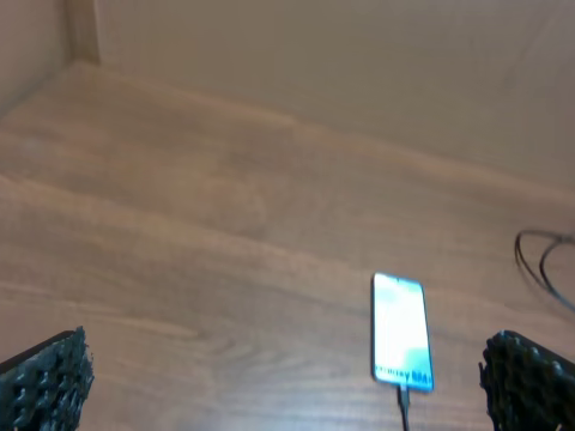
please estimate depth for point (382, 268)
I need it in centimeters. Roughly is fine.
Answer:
About 60 cm.
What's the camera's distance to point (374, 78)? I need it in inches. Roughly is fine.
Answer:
Roughly 31 in.
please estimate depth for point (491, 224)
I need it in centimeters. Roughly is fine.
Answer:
Somewhere near 73 cm.
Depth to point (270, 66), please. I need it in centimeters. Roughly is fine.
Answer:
That's 79 cm.
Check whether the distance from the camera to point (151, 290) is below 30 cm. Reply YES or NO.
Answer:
NO
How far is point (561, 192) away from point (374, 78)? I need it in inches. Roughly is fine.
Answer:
That's roughly 19 in.
